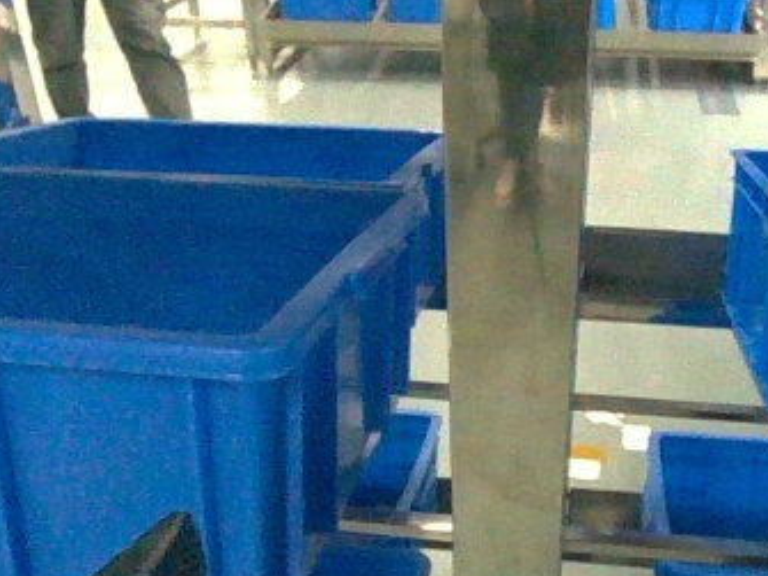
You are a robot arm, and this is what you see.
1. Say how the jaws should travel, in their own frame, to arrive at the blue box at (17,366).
222mm to the left, then 153mm down, then 262mm forward.
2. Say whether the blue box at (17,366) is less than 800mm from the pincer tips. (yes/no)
Yes.
